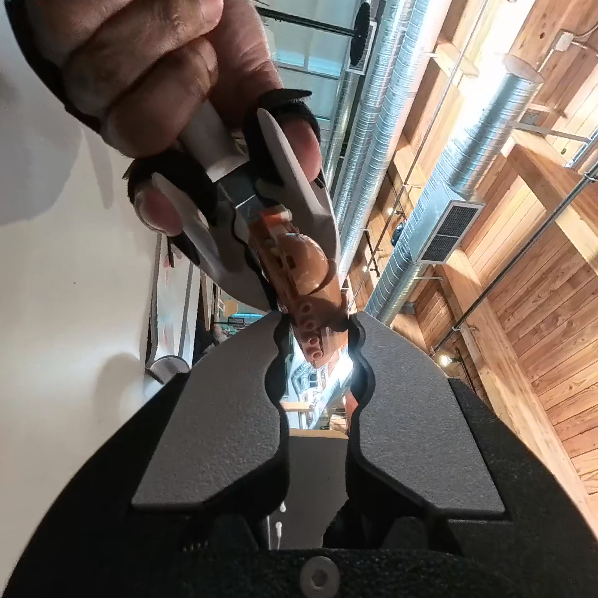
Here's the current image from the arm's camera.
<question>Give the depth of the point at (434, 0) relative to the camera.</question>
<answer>3.91 meters</answer>
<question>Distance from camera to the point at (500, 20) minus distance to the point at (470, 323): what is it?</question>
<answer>0.50 meters</answer>
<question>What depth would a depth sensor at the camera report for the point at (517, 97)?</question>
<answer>2.37 meters</answer>
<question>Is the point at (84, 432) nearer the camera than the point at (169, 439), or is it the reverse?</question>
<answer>the point at (169, 439)</answer>
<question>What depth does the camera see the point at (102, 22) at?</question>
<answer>0.14 meters</answer>
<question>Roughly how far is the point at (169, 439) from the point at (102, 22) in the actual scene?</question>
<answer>0.15 meters</answer>
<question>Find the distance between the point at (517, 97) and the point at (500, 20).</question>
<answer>2.02 meters</answer>
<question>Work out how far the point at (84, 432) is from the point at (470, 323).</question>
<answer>3.45 meters</answer>
